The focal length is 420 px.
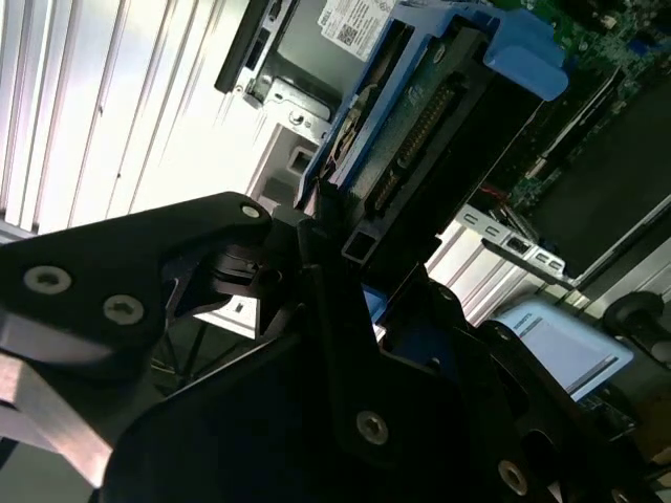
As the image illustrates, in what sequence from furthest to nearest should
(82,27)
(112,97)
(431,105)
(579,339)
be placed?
(579,339), (112,97), (82,27), (431,105)

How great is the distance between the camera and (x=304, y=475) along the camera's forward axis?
6.1cm

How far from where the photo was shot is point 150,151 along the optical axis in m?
0.475

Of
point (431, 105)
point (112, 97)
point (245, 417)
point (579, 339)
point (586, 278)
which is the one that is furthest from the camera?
point (579, 339)

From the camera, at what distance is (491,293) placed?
585mm

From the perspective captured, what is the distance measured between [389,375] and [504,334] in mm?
52

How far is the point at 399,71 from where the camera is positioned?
135 millimetres

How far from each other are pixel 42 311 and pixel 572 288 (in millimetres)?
408

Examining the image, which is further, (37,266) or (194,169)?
(194,169)

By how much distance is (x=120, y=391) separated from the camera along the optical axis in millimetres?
66

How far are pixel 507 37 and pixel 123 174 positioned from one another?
49.5cm

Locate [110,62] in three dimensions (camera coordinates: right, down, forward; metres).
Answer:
(-0.230, -0.193, 0.424)

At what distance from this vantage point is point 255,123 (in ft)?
1.502

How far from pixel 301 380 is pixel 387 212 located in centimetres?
5.7

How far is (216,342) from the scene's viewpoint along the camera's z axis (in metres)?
1.663

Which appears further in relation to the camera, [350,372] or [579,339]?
[579,339]

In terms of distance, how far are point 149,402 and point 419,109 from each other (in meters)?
0.092

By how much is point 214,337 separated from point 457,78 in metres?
1.676

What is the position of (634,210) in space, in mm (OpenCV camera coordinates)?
(251, -33, 342)

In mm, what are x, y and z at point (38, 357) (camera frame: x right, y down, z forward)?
(-45, 17, 63)

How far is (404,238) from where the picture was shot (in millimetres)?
117

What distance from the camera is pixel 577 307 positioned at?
59.8 centimetres

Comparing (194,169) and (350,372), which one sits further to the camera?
(194,169)
